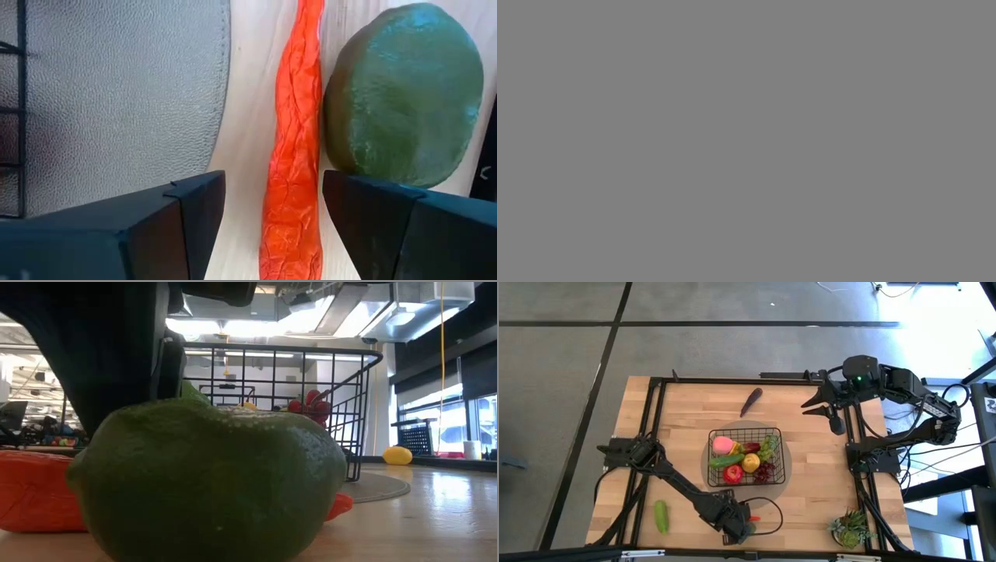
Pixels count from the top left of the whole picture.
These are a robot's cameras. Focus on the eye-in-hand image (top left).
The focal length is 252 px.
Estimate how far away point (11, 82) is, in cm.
12.5
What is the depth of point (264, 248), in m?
0.11
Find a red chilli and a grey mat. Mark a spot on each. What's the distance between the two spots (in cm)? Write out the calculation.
Red chilli: at (299, 132), depth ~ 11.1 cm
Grey mat: at (117, 102), depth ~ 12.7 cm
Gap across the image ~ 9.1 cm
Depth gap = 12.7 - 11.1 = 1.6 cm
Distance = sqrt(gap across the image**2 + depth gap**2) = sqrt(9.1**2 + 1.6**2) = 9.2 cm
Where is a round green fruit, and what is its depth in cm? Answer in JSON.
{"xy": [400, 93], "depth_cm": 9.2}
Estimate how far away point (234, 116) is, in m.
0.13
